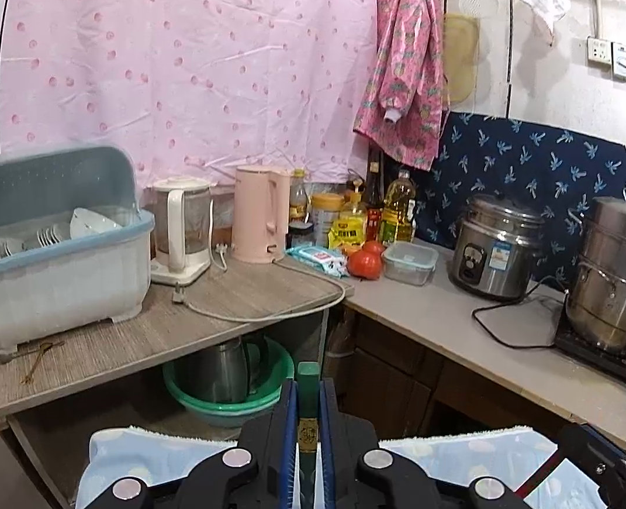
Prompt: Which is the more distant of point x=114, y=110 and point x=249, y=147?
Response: point x=249, y=147

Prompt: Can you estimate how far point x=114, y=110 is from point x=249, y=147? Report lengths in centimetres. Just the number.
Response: 40.9

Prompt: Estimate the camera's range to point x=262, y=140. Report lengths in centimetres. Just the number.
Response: 100.7

